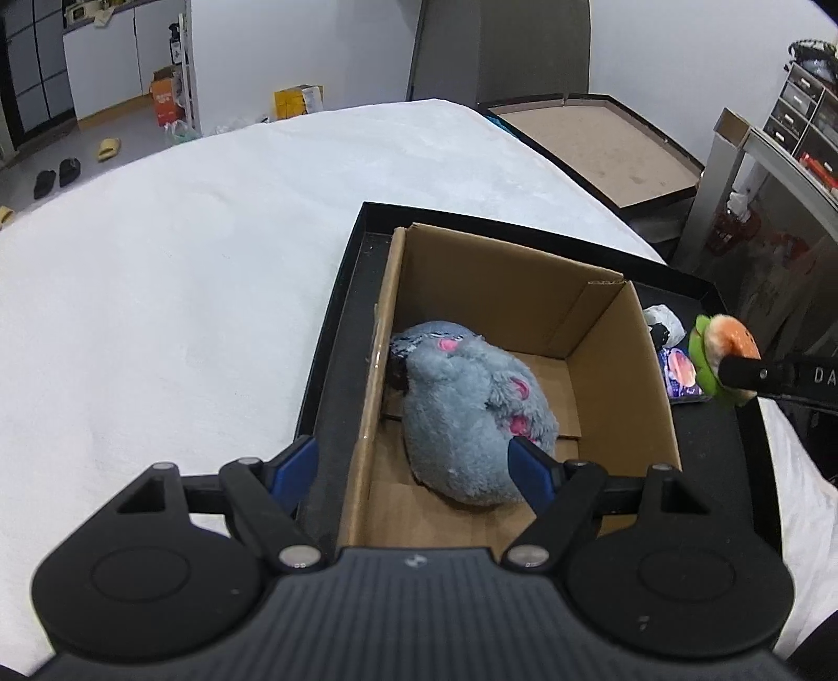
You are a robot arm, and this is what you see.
3 cm of clearance, enough for the fluffy grey plush toy at (472,396)? Reply YES or NO.
NO.

